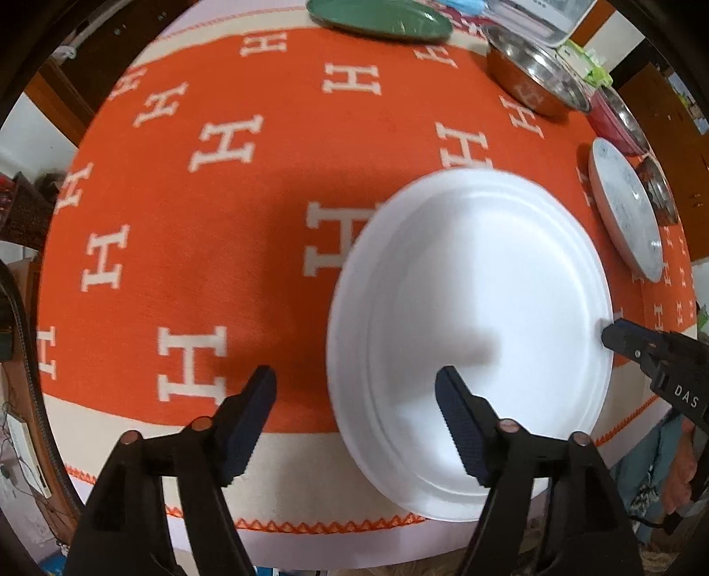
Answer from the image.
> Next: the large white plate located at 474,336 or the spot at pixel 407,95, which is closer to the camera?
the large white plate located at 474,336
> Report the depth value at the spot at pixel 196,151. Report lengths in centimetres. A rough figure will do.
~15 cm
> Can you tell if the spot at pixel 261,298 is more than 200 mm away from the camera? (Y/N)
N
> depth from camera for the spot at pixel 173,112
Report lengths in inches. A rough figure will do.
~6 in
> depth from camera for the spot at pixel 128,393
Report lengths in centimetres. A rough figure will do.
~12 cm
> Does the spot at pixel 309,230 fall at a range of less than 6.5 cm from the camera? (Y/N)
N
